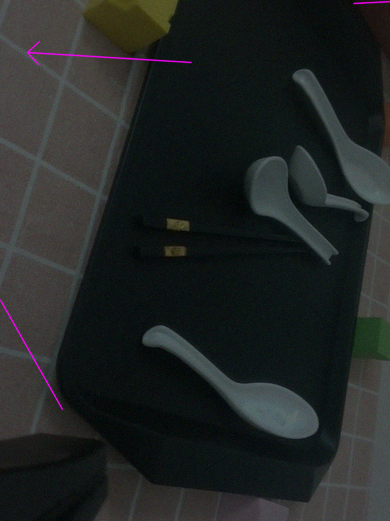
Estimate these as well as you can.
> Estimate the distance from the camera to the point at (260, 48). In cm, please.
Roughly 40.1 cm
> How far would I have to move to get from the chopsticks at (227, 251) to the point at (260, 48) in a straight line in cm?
Roughly 17.2 cm
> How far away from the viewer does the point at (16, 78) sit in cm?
Roughly 25.4 cm
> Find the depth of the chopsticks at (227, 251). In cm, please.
Roughly 36.1 cm
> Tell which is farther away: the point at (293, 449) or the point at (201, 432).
The point at (293, 449)
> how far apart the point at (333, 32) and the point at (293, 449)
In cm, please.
Roughly 37.5 cm
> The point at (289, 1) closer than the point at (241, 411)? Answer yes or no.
No
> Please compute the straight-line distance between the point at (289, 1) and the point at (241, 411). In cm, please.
Roughly 34.8 cm
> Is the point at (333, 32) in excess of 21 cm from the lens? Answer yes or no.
Yes
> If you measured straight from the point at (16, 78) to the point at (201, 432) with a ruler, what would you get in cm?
Roughly 23.5 cm
